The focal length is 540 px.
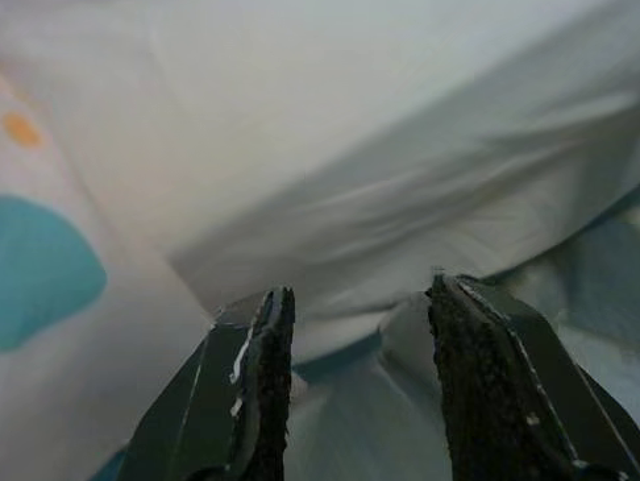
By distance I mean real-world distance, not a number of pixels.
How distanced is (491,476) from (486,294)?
1.14 inches

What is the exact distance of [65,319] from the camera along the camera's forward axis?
16.2 centimetres

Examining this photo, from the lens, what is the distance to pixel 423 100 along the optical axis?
0.825ft

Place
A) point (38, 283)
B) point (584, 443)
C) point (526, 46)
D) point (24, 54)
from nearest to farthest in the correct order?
point (584, 443)
point (38, 283)
point (526, 46)
point (24, 54)

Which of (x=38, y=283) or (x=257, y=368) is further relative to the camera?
(x=38, y=283)

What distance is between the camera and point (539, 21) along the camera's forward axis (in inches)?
9.77

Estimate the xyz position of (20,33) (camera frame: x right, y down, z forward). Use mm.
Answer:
(-181, -125, 315)

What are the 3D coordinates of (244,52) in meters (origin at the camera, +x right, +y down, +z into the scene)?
(-0.039, -0.096, 0.272)

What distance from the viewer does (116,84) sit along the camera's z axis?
28.5 cm

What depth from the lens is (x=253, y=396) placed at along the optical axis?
69 millimetres

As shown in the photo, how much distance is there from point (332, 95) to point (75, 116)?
5.59 inches

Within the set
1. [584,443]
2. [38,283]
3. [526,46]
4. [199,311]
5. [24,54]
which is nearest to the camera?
[584,443]

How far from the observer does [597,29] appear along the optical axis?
0.833ft

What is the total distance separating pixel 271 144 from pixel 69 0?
0.546 feet

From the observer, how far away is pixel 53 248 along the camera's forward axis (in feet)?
0.552

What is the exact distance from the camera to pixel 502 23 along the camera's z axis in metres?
0.250

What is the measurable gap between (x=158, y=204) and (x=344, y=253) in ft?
0.351

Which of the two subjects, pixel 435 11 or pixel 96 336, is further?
pixel 435 11

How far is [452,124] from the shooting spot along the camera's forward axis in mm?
261

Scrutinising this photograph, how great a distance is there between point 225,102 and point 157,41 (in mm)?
59

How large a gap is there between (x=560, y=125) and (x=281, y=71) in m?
0.153

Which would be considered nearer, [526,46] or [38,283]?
[38,283]

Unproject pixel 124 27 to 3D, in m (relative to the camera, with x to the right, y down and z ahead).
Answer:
(-0.110, -0.119, 0.295)
